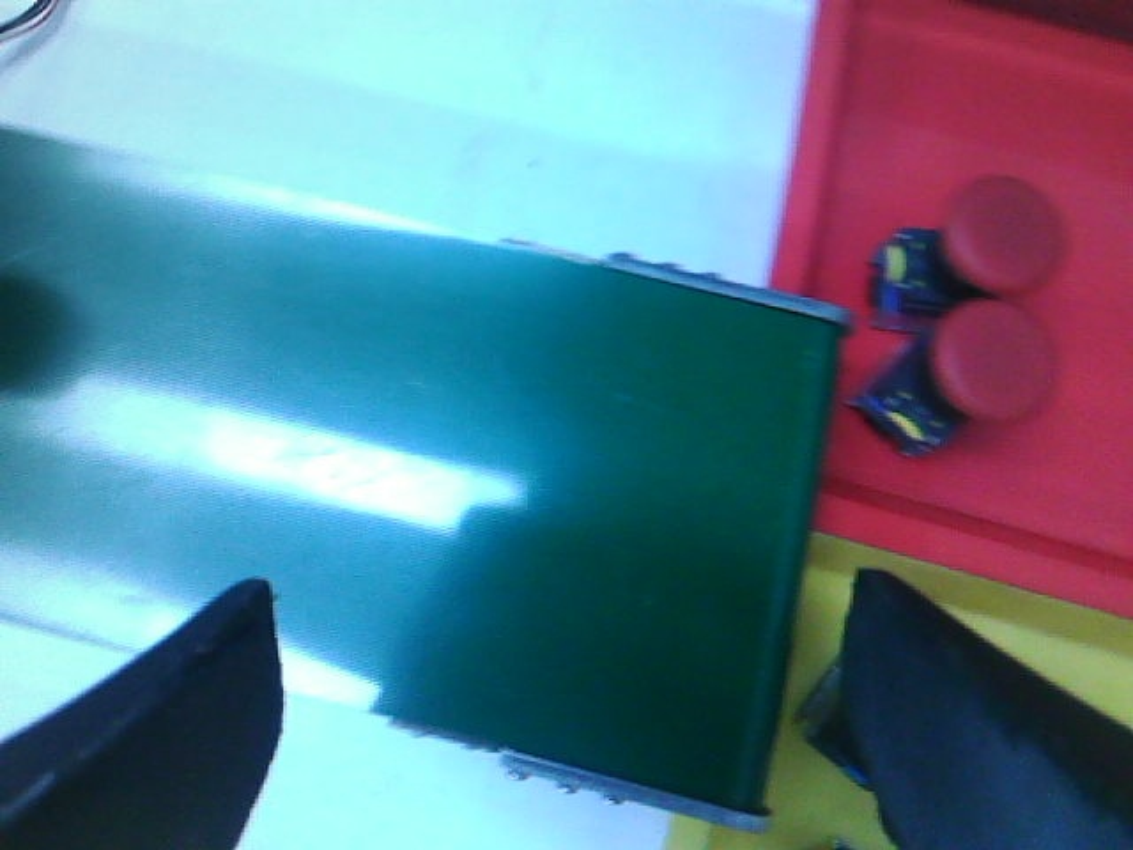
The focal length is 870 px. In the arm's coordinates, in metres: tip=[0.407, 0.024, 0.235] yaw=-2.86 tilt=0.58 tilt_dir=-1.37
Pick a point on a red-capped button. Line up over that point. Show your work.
Red-capped button: at (994, 355)
Where the gripper would land: (558, 619)
Error right in the image ≈ 0.134 m
Error up in the image ≈ 0.076 m
Image right, in the arm's axes = (cos(yaw), sin(yaw)) = (cos(-2.86), sin(-2.86)) = (-0.961, -0.278)
Image up, in the arm's axes = (-sin(yaw), cos(yaw)) = (0.278, -0.961)
Move = error right · image right + error up · image up = 0.134 · (-0.961, -0.278) + 0.076 · (0.278, -0.961) = (-0.108, -0.110) m
Goal = tip + move = (0.407, 0.024) + (-0.108, -0.110) = (0.299, -0.086) m
Length of the move = √((-0.108)² + (-0.110)²) = 0.154 m
Lined up before moving (within 0.02 m)? 0.154 ≥ 0.02, so no
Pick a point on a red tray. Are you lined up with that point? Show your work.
Red tray: at (933, 96)
Where the gripper would land: (558, 619)
Error right in the image ≈ 0.160 m
Error up in the image ≈ 0.206 m
Image right, in the arm's axes = (cos(yaw), sin(yaw)) = (cos(-2.86), sin(-2.86)) = (-0.961, -0.278)
Image up, in the arm's axes = (-sin(yaw), cos(yaw)) = (0.278, -0.961)
Move = error right · image right + error up · image up = 0.160 · (-0.961, -0.278) + 0.206 · (0.278, -0.961) = (-0.096, -0.242) m
Goal = tip + move = (0.407, 0.024) + (-0.096, -0.242) = (0.311, -0.218) m
Length of the move = √((-0.096)² + (-0.242)²) = 0.260 m
Lined up (within 0.02 m)? 0.260 ≥ 0.02, so no
